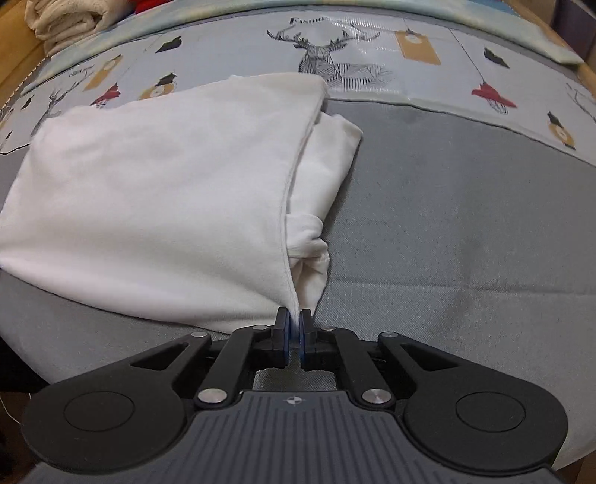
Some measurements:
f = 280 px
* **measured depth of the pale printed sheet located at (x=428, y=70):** 290 mm.
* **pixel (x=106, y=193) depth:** 209 mm.
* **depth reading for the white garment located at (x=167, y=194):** 203 mm.
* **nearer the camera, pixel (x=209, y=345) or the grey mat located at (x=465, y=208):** Pixel (x=209, y=345).
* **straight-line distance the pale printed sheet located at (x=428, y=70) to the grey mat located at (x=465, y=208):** 224 mm.
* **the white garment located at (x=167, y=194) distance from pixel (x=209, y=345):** 157 mm.
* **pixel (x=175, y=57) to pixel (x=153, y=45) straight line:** 140 mm.
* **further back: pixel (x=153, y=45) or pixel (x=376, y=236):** Pixel (x=153, y=45).
